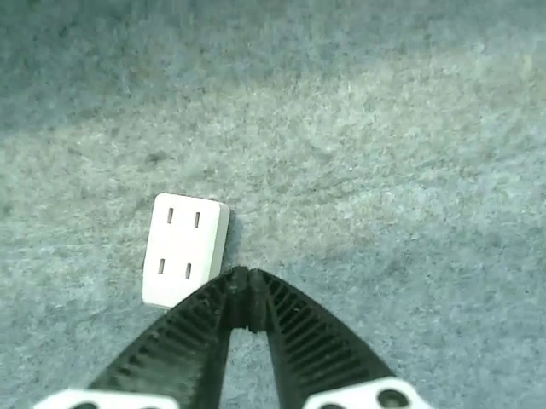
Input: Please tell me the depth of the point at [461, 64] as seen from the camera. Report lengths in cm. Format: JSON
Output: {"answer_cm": 18.6}
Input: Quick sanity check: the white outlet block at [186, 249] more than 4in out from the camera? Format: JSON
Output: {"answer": true}
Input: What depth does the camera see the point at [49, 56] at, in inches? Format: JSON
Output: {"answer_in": 7.4}
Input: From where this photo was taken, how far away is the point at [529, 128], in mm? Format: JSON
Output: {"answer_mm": 185}
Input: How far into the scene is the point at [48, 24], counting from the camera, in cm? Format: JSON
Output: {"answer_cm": 18.7}
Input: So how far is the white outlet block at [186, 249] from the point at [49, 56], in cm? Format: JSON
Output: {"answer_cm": 11.8}
